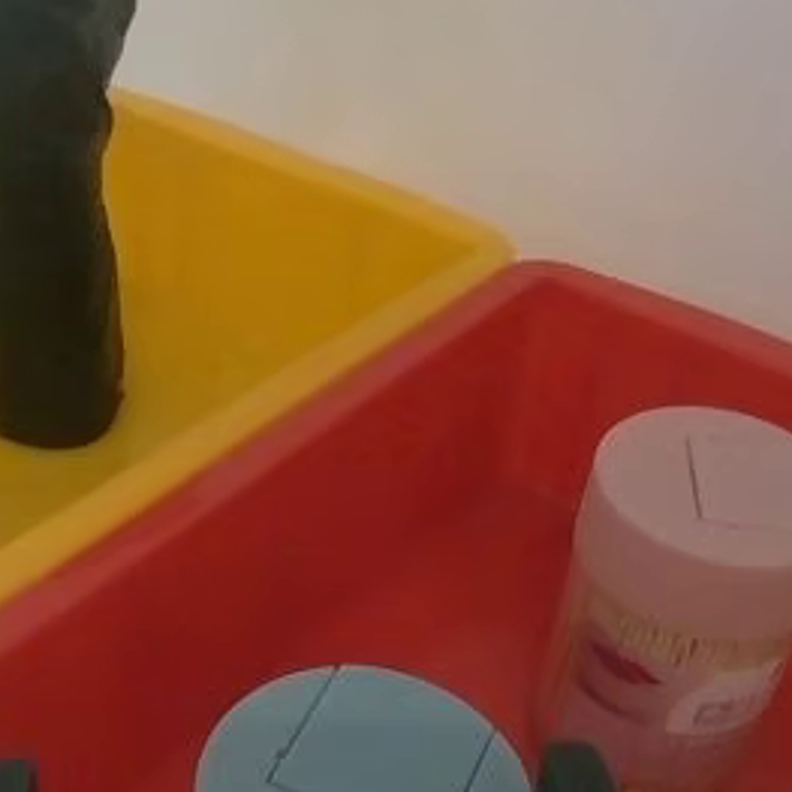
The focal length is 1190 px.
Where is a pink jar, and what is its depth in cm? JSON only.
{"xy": [700, 591], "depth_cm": 22.0}
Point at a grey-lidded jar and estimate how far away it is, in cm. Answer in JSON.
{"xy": [353, 760], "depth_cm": 17.9}
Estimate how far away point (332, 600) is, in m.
0.318
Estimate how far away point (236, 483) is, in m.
0.261
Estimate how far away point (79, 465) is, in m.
0.376
